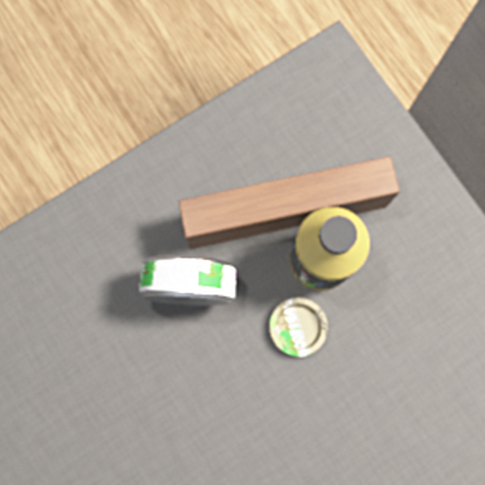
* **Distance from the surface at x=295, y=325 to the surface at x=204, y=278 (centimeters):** 12.0 cm
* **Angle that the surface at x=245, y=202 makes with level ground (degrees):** 0 deg
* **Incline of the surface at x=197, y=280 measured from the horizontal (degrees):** 16 deg
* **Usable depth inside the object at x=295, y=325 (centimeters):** 0.8 cm
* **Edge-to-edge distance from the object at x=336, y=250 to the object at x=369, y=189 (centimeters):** 0.5 cm
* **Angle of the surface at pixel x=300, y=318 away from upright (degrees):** 89 deg
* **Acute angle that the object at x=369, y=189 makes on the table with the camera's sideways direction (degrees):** 12 deg
